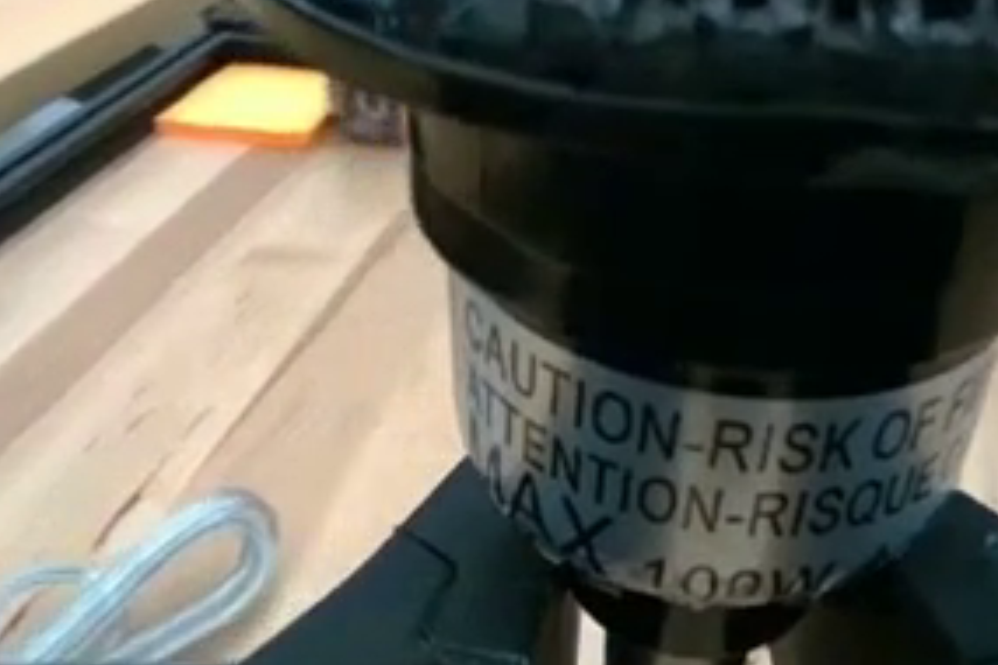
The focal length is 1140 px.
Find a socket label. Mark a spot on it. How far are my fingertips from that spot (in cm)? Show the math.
Where the fingertips would meet: at (685, 445), depth: about 11.0 cm
Socket label: at (730, 467), depth: about 6.5 cm
Ahead = object depth - fingertip depth = 6.5 - 11.0 = -4.5 cm
Right of the fingertips: about -0.2 cm
Down from the fingertips: about -0.7 cm
Straight-line distance = sqrt(ahead^2 + right^2 + down^2) = sqrt((-4.5)^2 + (-0.2)^2 + (-0.7)^2) = 4.6 cm
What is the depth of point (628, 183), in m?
0.057
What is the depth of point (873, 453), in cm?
6.6
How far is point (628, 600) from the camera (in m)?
0.073
